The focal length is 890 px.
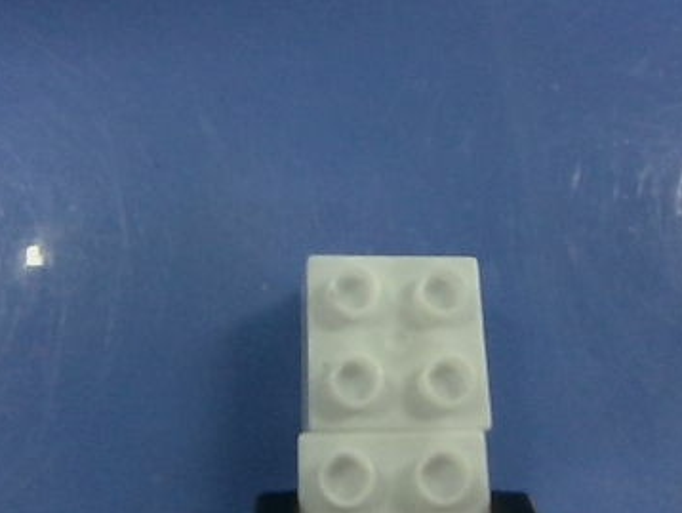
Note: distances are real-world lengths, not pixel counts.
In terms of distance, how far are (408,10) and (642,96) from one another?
5.8 centimetres

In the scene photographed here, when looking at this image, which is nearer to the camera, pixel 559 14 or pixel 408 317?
pixel 408 317

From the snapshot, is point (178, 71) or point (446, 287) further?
point (178, 71)

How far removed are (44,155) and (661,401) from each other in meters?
0.14

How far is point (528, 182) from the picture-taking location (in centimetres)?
19.4

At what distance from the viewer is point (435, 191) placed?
0.19m

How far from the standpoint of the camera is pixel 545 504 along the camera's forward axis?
170mm

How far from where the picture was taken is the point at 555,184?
0.20 m

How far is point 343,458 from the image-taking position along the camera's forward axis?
0.15 meters

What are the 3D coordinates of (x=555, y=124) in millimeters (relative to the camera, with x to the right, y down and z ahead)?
(48, -30, 200)

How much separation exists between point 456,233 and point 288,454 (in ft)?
0.19

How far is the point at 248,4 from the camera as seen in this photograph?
0.669ft

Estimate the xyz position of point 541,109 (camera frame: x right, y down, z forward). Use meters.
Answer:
(0.046, -0.033, 0.201)

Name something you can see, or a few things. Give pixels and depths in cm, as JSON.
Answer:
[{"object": "tray", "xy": [96, 153], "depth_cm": 18.8}]

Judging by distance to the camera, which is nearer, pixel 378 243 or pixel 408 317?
pixel 408 317

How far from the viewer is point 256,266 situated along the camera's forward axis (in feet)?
0.60

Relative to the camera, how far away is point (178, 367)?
173mm

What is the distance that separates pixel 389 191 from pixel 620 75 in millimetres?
63
